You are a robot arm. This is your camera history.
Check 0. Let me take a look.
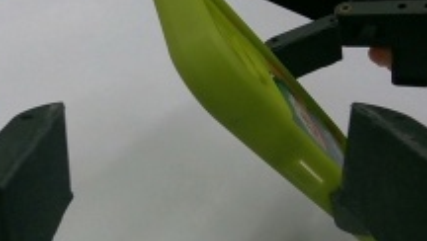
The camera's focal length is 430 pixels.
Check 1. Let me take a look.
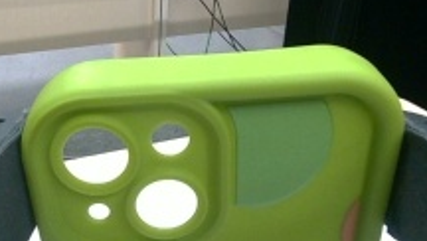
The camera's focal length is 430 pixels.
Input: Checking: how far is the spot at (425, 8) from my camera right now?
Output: approx. 50.4 inches
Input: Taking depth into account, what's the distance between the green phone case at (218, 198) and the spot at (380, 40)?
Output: approx. 58.1 inches
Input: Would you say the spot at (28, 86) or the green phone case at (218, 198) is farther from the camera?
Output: the spot at (28, 86)
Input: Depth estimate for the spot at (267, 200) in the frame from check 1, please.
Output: approx. 3.6 inches
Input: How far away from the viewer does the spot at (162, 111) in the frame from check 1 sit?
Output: approx. 3.2 inches
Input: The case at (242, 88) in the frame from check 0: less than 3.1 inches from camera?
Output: no
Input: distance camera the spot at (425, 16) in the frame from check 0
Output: approx. 7.3 inches
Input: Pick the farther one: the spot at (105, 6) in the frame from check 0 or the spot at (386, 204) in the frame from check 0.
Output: the spot at (105, 6) in the frame from check 0
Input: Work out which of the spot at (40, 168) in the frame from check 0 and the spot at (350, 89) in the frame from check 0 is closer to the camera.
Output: the spot at (40, 168) in the frame from check 0
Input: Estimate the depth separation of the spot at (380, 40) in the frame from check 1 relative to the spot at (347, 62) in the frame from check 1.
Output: approx. 53.1 inches
